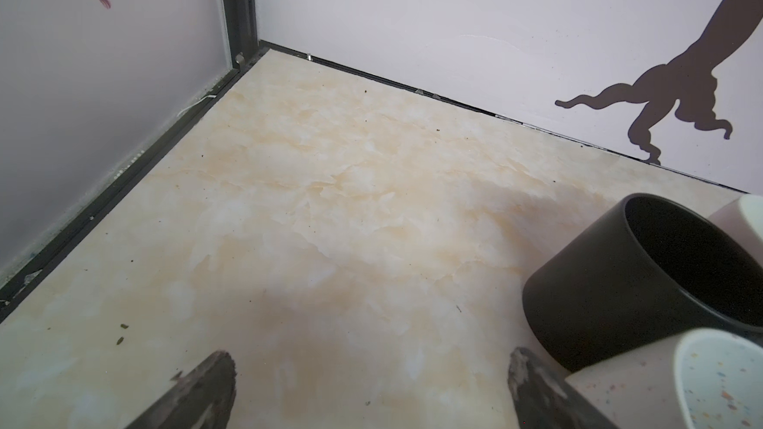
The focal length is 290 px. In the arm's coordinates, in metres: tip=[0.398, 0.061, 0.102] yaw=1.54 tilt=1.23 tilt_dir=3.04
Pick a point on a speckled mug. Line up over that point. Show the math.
Speckled mug: at (667, 405)
Spot straight below the gripper: (335, 423)
Offset right in the picture ≈ 0.113 m
Offset up in the picture ≈ -0.007 m (as if seen from straight overhead; perspective puts the point's pixel above the landing spot)
Picture right, in the arm's axes = (cos(yaw), sin(yaw)) = (cos(1.54), sin(1.54)) = (0.031, 1.000)
Picture up, in the arm's axes = (-sin(yaw), cos(yaw)) = (-1.000, 0.031)
Move = offset right × picture right + offset up × picture up = 0.113 × (0.031, 1.000) + (-0.007) × (-1.000, 0.031) = (0.011, 0.113) m
Target = tip + move = (0.398, 0.061) + (0.011, 0.113) = (0.409, 0.174) m
Distance to move = √(0.011² + 0.113²) = 0.114 m
Lined up before moving (within 0.02 m)? 0.114 ≥ 0.02, so no
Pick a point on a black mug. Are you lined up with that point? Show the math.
Black mug: at (622, 279)
Spot straight below the gripper: (335, 423)
Offset right in the picture ≈ 0.142 m
Offset up in the picture ≈ 0.049 m
Picture right, in the arm's axes = (cos(yaw), sin(yaw)) = (cos(1.54), sin(1.54)) = (0.031, 1.000)
Picture up, in the arm's axes = (-sin(yaw), cos(yaw)) = (-1.000, 0.031)
Move = offset right × picture right + offset up × picture up = 0.142 × (0.031, 1.000) + 0.049 × (-1.000, 0.031) = (-0.045, 0.144) m
Target = tip + move = (0.398, 0.061) + (-0.045, 0.144) = (0.353, 0.205) m
Distance to move = √((-0.045)² + 0.144²) = 0.151 m
Lined up (within 0.02 m)? 0.151 ≥ 0.02, so no
